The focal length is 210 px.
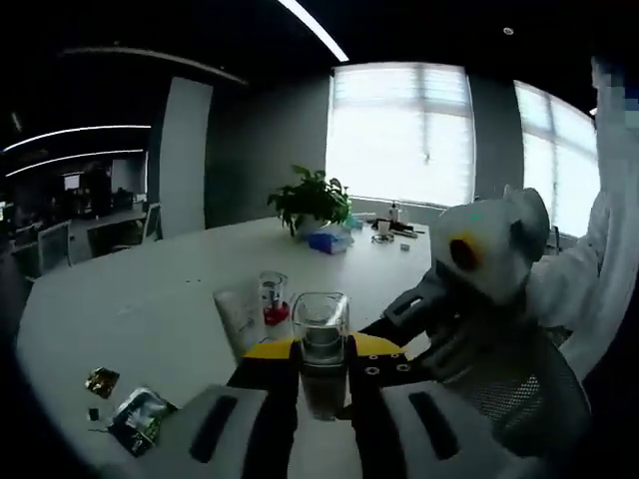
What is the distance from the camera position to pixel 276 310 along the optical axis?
0.744 feet

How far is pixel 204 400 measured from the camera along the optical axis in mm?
47

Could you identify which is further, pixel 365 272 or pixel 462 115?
pixel 462 115

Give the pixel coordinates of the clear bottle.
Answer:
[320,339]

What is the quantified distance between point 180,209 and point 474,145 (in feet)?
12.378

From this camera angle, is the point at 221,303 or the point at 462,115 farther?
the point at 462,115

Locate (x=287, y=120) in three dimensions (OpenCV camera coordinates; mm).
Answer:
(-508, -1667, 2599)

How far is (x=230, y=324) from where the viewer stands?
16.0 cm

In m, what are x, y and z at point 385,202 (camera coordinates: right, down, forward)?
(0.706, -0.419, 2.291)

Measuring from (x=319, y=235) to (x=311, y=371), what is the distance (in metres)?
0.788

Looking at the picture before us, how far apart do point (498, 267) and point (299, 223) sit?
3.067ft

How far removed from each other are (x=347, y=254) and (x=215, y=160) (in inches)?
139.89

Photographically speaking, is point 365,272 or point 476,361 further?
point 365,272

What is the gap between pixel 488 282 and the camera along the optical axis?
0.096 meters

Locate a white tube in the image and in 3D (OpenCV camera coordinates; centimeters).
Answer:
(240,319), at (-7.4, 7.2, 16.8)

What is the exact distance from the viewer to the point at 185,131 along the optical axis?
2.177 m

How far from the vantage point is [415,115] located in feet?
6.455

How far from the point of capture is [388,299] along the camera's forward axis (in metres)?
0.510

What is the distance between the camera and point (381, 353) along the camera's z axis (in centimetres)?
8.4

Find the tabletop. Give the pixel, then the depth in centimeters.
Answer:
[150,300], 38.1 centimeters

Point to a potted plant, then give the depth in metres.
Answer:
[312, 203], 0.974 metres

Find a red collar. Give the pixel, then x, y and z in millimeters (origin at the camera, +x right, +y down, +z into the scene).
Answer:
(276,314), at (-53, 86, 224)
